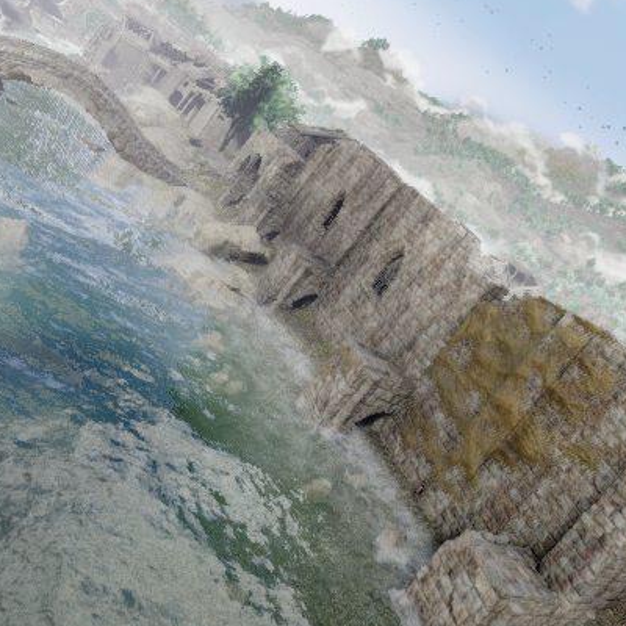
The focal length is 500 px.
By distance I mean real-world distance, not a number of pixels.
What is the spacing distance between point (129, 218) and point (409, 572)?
80.8 feet

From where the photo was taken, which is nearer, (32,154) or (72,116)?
(32,154)

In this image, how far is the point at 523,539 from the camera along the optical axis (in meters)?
17.0

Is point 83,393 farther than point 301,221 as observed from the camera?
No

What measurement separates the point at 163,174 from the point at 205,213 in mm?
4961

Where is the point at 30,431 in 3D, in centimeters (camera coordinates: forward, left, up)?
(1517, 756, -304)

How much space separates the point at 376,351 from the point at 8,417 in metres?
13.8

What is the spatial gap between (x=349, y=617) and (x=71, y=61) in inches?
1479

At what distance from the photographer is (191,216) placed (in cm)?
3554

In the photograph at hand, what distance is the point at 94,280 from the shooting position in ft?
77.4

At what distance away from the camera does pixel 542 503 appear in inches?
674

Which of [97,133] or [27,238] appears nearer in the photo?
[27,238]

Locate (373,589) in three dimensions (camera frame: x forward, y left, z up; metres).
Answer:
(16.31, -1.93, -8.12)

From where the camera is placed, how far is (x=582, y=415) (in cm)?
1686

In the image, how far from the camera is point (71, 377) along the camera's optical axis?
1775cm

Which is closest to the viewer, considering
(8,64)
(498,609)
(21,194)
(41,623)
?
(41,623)

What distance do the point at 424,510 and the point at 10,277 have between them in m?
18.1

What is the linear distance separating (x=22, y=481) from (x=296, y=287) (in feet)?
58.9

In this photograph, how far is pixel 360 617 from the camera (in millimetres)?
15215

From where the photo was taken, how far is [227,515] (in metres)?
16.3

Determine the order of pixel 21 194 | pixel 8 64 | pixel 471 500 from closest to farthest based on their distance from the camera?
1. pixel 471 500
2. pixel 21 194
3. pixel 8 64

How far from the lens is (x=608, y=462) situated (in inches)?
627

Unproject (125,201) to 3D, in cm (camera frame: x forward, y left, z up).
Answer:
(3358, 1210, 754)
